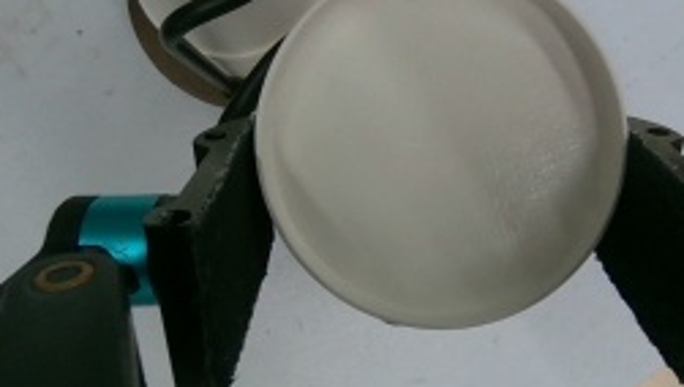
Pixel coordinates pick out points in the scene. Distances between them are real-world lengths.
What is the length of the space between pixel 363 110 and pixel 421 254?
0.026 m

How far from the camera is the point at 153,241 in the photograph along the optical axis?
7.7 cm

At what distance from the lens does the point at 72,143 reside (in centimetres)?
29.3

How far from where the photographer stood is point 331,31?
0.099 metres

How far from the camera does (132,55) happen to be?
0.291 meters

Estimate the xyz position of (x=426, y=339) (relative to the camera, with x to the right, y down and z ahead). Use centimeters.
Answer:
(4.2, 7.2, 28.9)

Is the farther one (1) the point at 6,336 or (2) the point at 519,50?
(2) the point at 519,50

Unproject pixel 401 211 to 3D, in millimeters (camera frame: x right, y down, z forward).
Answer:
(10, 3, 97)

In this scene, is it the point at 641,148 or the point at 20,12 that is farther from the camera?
the point at 20,12

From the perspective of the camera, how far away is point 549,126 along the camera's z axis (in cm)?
9.5

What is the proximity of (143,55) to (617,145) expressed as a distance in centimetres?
24.9

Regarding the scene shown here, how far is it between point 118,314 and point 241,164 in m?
0.036

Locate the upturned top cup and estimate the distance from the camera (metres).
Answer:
(440, 137), 0.097 metres

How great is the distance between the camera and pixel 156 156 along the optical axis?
0.956ft

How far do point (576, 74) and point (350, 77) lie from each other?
0.037m

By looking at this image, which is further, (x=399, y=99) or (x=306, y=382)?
(x=306, y=382)

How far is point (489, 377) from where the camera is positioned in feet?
0.947

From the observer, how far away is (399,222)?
0.097m
